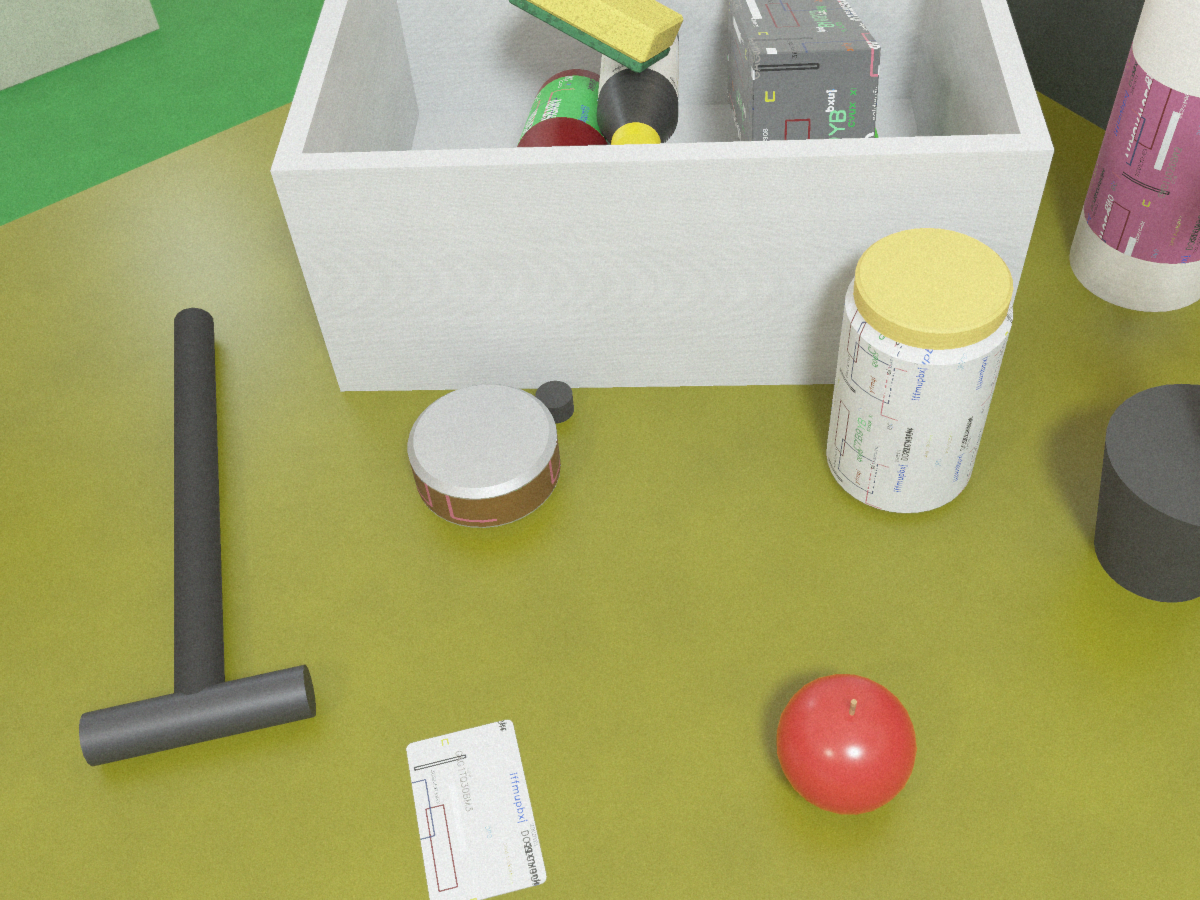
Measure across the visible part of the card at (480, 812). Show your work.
Real size ~ 5.4 cm
Opposite edges: (419, 826), (529, 801)
Size in pixels = sqrt((529 - 419)**2 + (826 - 801)**2) = 113 px
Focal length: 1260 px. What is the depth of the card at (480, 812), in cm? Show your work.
Distance = focal length * real size / size in pixels = 1260 * 5.4 / 113 = 60.2 cm
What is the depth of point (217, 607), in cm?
66.5
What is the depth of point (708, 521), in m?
0.705
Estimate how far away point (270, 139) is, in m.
0.960
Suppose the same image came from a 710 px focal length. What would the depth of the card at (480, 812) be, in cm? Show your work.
Distance = focal length * real size / size in pixels = 710 * 5.4 / 113 = 33.9 cm
